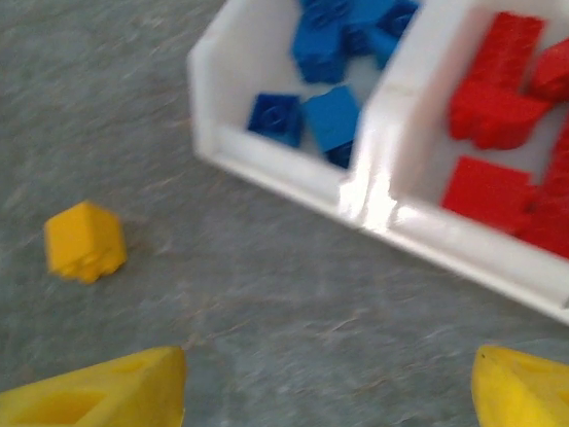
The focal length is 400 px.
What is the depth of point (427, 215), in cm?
19.7
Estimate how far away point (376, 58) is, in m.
0.269
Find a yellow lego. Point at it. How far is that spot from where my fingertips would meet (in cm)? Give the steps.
Where the fingertips would meet: pixel (329, 366), depth ≈ 9.3 cm
Yellow lego: pixel (85, 241), depth ≈ 25.6 cm
Forward = object depth − fingertip depth = 25.6 − 9.3 = 16.3 cm
Right of the fingertips ≈ -15.6 cm
Down from the fingertips ≈ -1.8 cm
Straight-line distance = √(forward² + right² + down²) = √(16.3² + (-15.6)² + (-1.8)²) = 22.6 cm
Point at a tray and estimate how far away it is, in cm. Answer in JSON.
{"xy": [365, 191], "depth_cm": 20.5}
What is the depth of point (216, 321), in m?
0.251
